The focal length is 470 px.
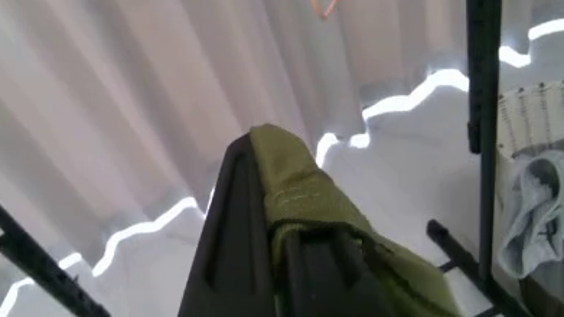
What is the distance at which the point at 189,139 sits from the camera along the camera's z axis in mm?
1439

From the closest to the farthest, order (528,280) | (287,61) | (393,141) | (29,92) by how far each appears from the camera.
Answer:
(528,280) → (29,92) → (287,61) → (393,141)

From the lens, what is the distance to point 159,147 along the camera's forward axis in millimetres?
1402

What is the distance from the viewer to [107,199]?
146.2 centimetres

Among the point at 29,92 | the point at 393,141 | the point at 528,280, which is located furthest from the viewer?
the point at 393,141

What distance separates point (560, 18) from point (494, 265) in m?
1.05

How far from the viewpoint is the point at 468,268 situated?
117.9 centimetres

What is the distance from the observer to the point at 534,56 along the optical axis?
1691 mm

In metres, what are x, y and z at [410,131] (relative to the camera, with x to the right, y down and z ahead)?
(0.418, -0.088, 1.591)

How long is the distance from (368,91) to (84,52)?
909 millimetres

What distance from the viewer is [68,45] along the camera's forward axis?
1.15 meters

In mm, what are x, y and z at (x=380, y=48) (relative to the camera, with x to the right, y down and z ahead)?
(304, -346, 1500)

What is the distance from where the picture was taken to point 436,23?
155.3 centimetres

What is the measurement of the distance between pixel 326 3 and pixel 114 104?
0.66 metres

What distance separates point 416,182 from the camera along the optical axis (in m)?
1.43

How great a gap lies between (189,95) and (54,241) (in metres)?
0.66

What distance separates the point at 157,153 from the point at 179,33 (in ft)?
1.27

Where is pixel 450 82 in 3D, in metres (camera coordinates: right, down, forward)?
(0.579, -0.262, 1.686)

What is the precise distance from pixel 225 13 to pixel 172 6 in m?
0.15

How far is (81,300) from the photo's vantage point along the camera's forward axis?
2.298 ft

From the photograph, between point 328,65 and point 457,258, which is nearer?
point 457,258

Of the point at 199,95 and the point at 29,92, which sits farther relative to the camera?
the point at 199,95

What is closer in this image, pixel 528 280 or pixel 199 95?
pixel 528 280
